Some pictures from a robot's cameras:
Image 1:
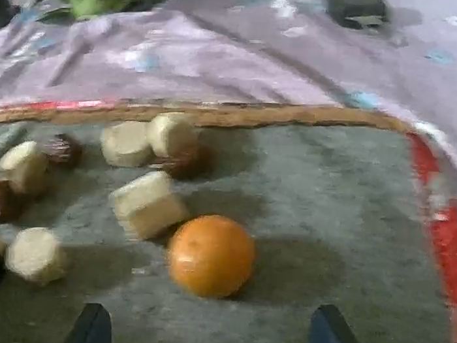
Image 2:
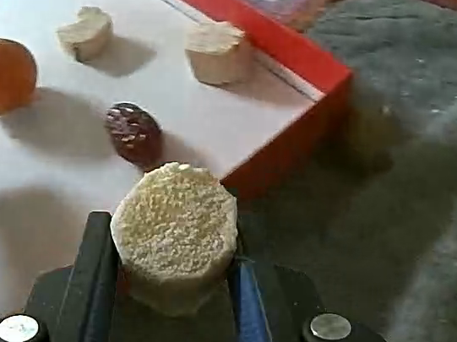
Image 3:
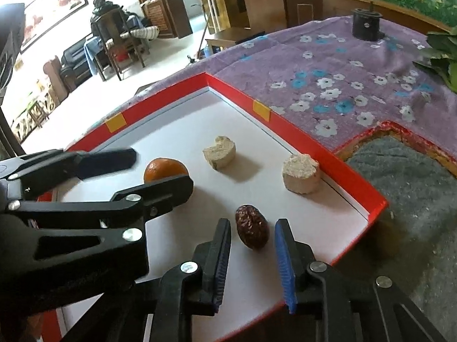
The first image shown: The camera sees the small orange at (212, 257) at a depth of 15cm.
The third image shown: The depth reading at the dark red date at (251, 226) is 13cm.
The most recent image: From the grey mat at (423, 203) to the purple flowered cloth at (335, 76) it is 20cm.
